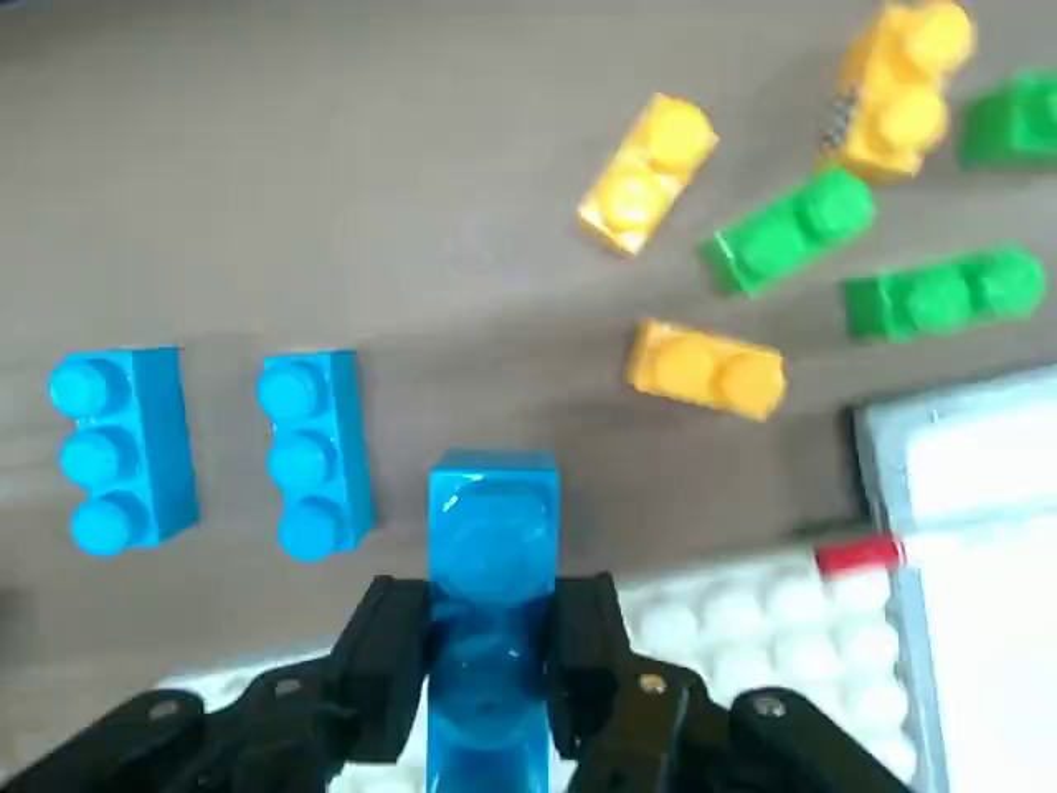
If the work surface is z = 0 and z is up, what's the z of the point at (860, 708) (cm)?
3.6

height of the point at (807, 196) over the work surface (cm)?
4.7

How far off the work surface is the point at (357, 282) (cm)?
0.0

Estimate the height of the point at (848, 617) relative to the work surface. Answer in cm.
3.3

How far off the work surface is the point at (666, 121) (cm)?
5.5

